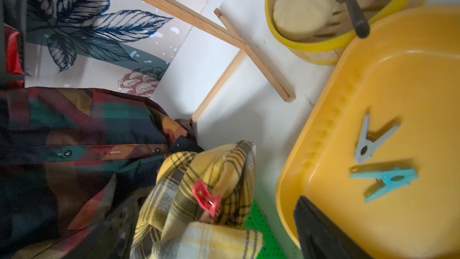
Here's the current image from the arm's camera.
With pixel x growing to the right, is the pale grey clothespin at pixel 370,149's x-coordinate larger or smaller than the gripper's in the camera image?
larger
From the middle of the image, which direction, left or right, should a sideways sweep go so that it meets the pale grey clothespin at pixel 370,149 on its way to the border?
right
